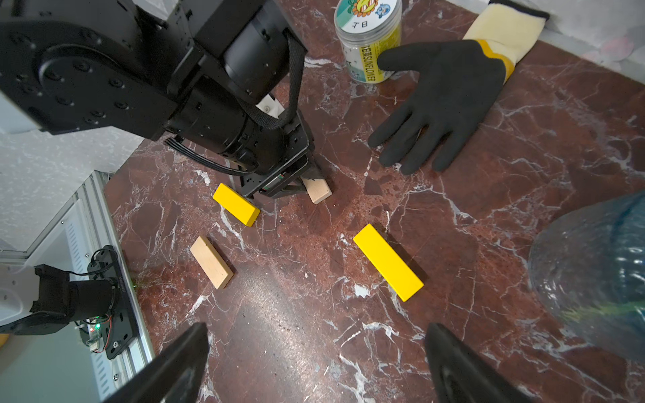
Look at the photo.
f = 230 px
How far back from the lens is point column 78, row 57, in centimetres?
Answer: Approx. 11 cm
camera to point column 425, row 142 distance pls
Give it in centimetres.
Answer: Approx. 29 cm
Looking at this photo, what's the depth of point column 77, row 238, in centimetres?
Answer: Approx. 53 cm
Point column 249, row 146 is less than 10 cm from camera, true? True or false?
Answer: False
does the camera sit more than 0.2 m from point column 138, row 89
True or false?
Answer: False
